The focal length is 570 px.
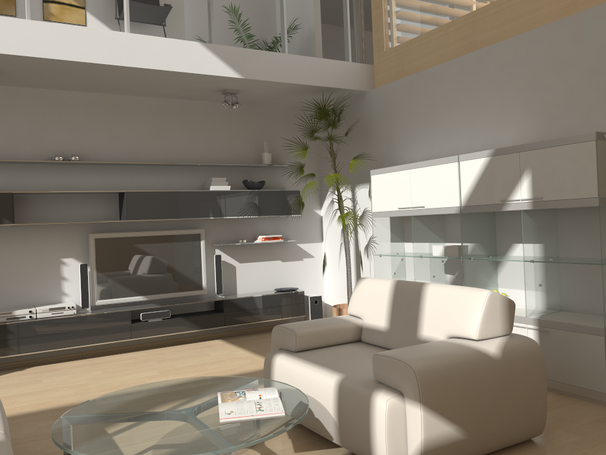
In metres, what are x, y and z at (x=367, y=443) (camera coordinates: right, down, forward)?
(0.31, 1.04, 2.78)

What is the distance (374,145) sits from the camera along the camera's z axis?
6.31 m

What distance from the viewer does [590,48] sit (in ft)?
13.3

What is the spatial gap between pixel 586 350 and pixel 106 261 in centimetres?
448

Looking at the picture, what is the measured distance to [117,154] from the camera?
609 centimetres

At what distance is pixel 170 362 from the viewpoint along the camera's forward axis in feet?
17.8

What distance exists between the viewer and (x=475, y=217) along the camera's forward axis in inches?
187

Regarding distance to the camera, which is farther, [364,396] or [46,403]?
[46,403]

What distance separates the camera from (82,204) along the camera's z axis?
5.91m

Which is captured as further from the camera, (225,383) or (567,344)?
(567,344)

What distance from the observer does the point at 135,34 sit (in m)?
5.11

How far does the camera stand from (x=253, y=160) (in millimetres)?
6869

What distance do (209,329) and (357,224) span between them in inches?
81.9

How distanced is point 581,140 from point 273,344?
245 cm

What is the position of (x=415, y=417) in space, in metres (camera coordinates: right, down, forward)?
(0.52, 0.88, 2.67)

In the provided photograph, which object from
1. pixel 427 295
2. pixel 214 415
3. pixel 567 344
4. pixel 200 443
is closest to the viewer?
pixel 200 443

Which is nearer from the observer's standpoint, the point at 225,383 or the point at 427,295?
the point at 225,383

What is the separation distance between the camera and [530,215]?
4.19 meters

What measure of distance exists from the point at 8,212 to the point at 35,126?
949 millimetres

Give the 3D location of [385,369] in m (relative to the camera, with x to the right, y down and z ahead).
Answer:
(0.41, 0.70, 2.85)

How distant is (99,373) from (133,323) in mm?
832

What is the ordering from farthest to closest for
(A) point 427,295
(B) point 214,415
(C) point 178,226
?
1. (C) point 178,226
2. (A) point 427,295
3. (B) point 214,415

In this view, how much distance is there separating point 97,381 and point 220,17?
5185 millimetres
